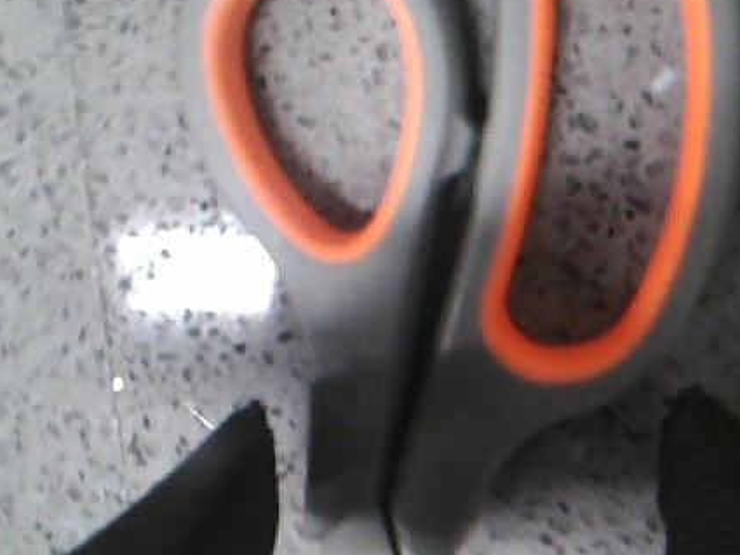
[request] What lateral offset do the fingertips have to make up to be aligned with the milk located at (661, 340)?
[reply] I can't find the milk in this picture.
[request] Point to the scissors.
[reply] (451, 234)
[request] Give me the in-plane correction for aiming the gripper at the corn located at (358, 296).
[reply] I can't find the corn in this picture.
